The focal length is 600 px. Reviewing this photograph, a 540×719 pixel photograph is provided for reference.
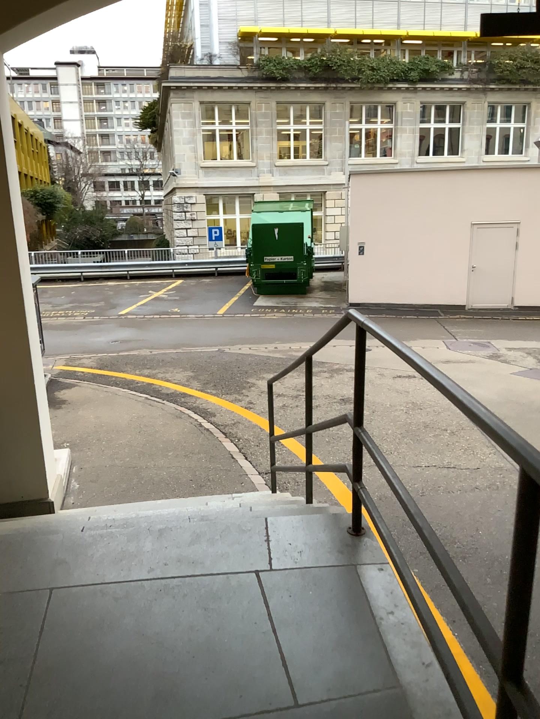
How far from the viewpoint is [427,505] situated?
4.57m

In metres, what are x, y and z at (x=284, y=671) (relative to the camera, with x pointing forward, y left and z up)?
(1.77, -0.05, -0.95)

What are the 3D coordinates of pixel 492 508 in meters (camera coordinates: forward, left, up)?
(4.60, -1.72, -1.21)

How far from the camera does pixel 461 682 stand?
4.90 ft

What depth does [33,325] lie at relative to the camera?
424 centimetres

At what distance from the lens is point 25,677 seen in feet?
5.82

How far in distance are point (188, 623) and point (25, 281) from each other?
2.91m

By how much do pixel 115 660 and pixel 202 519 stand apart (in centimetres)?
87

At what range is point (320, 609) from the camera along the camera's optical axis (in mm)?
2051

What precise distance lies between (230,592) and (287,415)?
2737 millimetres

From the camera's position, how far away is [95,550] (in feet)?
7.93

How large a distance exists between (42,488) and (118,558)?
2.23 meters

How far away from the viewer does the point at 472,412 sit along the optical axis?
1160mm

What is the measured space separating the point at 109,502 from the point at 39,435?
0.72 meters

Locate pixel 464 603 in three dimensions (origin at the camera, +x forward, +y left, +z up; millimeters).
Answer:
(1257, -411, -532)

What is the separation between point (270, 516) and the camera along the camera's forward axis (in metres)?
2.71

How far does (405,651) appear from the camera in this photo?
1.83 meters
